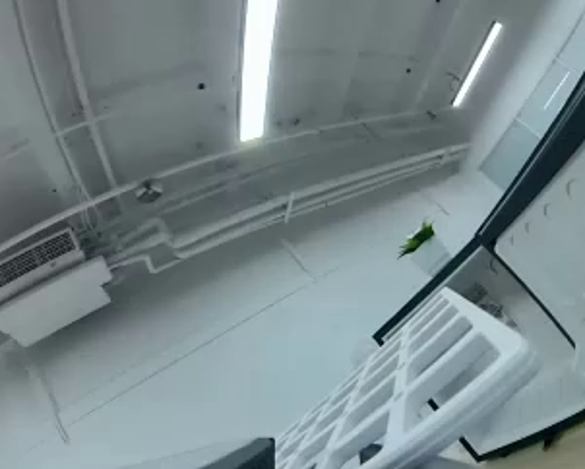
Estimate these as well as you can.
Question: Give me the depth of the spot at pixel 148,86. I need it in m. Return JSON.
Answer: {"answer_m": 2.25}

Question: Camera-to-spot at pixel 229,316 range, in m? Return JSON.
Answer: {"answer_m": 2.57}

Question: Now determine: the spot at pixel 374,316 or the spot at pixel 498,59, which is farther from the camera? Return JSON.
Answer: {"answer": "spot at pixel 498,59"}

